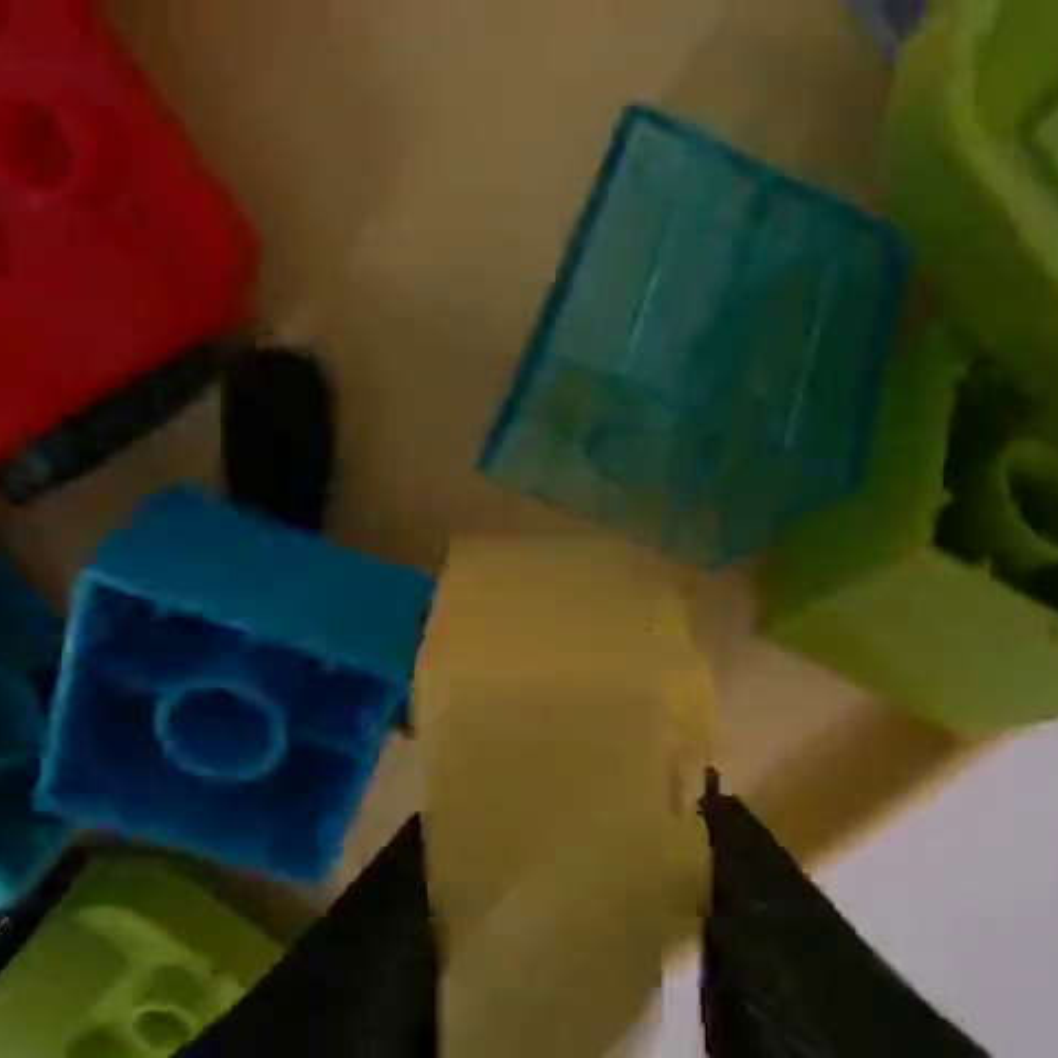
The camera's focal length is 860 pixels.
Prompt: Turn the picture a full 360 degrees. Is the blue brick near 225,682 now to the right or left of the yellow block near 569,739?
Response: left

Prompt: Loading items starting from the right side of the image, is the teal brick near 697,331 loaded after or before the blue brick near 225,682?
Response: before

Prompt: With y pointing up, when moving the mouse from the blue brick near 225,682 to the teal brick near 697,331, is the vertical offset negative or positive?
Response: positive

